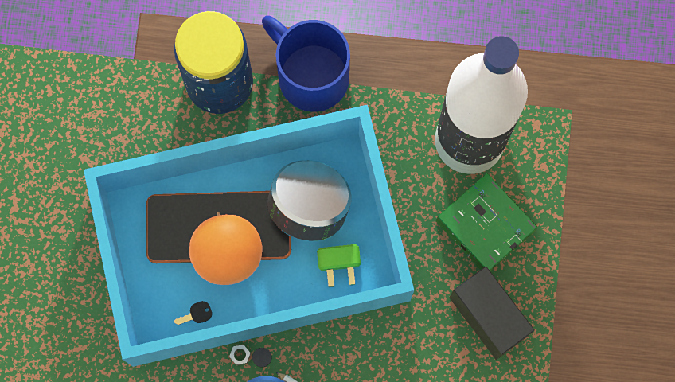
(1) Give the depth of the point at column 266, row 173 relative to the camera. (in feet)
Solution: Around 5.0 feet.
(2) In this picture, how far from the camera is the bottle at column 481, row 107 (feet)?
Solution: 4.3 feet from the camera.
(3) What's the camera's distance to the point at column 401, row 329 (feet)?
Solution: Its depth is about 4.9 feet.
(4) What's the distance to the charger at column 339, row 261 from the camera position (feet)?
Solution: Around 4.9 feet.
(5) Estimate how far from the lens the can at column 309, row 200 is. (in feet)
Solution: 4.8 feet or so.
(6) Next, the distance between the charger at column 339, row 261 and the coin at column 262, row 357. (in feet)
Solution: About 0.4 feet, straight-line.
